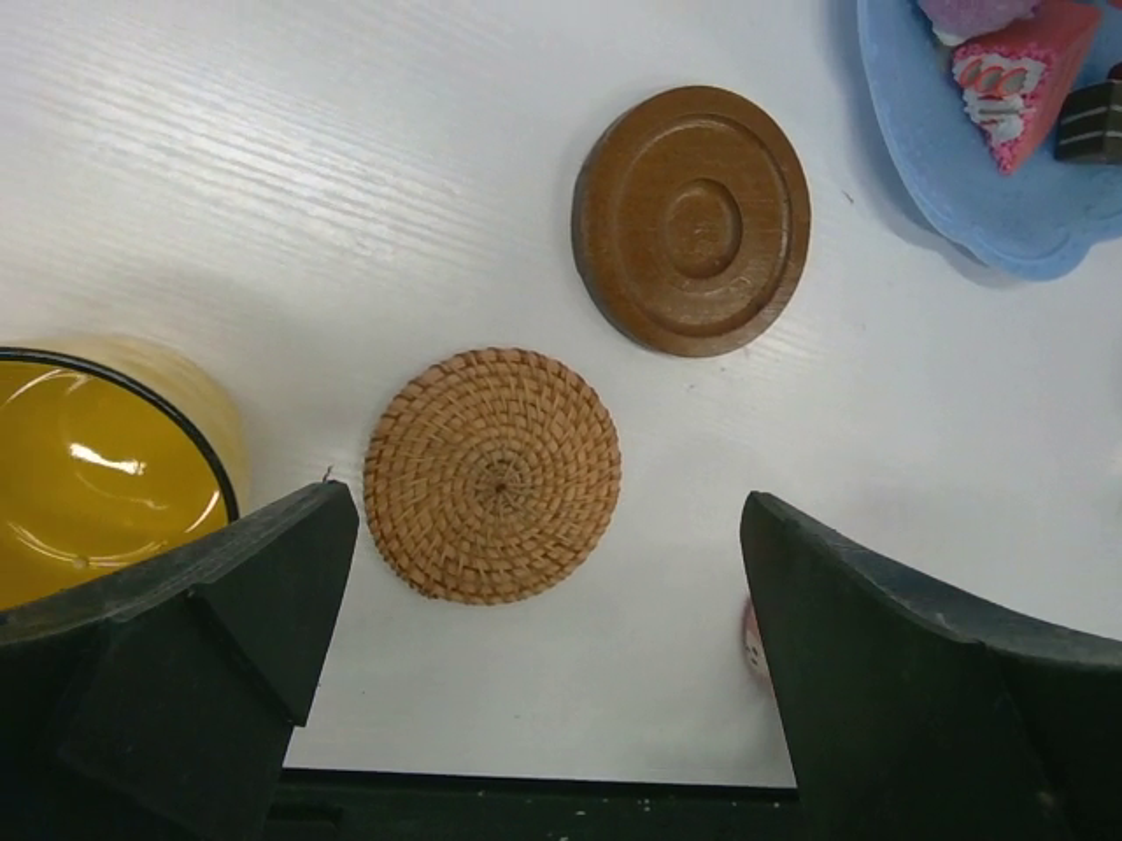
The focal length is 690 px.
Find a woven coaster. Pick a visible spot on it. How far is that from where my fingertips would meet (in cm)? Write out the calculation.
Where the fingertips would meet: at (547, 501), depth ≈ 15.0 cm
Woven coaster: at (493, 459), depth ≈ 27.4 cm
Ahead = object depth - fingertip depth = 27.4 - 15.0 = 12.4 cm
Right of the fingertips ≈ -2.5 cm
Down from the fingertips ≈ -0.3 cm
Distance = √(ahead² + right² + down²) = √(12.4² + (-2.5)² + (-0.3)²) = 12.7 cm
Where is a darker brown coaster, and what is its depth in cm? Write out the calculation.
Pixel: (691, 209)
Edge pixels: (692, 88), (692, 356)
Span in pixels = 356 - 88 = 268 px
True span ≈ 10.7 cm
Distance from the camera = focal length · true span / span in pixels = 690 · 10.7 / 268 = 27.5 cm
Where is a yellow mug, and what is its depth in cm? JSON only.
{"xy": [123, 445], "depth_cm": 22.8}
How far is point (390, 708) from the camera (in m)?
0.283
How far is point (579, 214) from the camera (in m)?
0.267
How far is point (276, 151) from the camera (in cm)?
23.0
